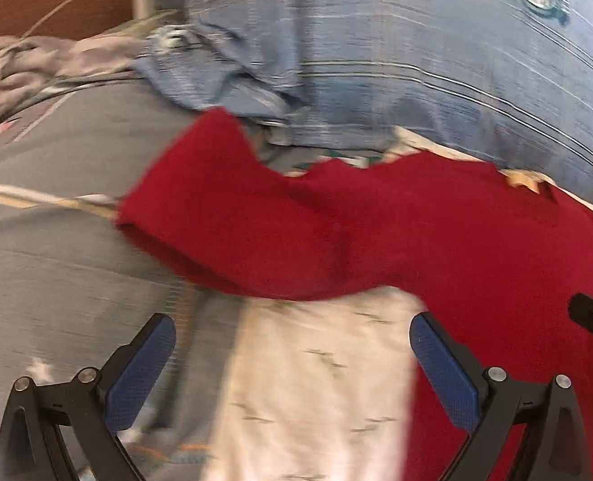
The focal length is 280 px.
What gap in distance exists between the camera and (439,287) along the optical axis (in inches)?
6.40

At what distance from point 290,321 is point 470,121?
322 mm

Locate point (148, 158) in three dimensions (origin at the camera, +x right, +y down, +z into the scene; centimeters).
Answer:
(-11.1, -6.1, 18.0)

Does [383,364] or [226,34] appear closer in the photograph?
[383,364]

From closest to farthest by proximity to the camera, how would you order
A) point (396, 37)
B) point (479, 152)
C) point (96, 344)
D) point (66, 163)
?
point (96, 344), point (66, 163), point (396, 37), point (479, 152)

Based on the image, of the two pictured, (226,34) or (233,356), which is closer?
(233,356)

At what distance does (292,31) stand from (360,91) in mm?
112

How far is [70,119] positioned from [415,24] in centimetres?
37.6

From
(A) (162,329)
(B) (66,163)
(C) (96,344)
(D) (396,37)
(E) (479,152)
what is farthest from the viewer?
(E) (479,152)

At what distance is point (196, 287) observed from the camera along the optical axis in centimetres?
17.9

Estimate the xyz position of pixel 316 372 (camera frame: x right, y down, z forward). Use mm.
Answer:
(11, 71, 137)

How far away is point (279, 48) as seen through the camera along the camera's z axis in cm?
27.3

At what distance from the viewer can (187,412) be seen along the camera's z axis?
123 mm

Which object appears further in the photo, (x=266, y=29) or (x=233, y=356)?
(x=266, y=29)

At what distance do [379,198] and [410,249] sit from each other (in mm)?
45

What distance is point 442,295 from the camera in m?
0.159

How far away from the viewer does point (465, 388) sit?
6.3 centimetres

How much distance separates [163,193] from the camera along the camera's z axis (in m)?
0.139

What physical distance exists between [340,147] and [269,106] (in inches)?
4.00

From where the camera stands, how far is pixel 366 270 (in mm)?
169

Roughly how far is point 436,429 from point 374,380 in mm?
46

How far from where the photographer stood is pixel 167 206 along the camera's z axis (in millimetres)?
138

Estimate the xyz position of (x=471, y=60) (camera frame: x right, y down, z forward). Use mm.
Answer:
(217, -221, 239)
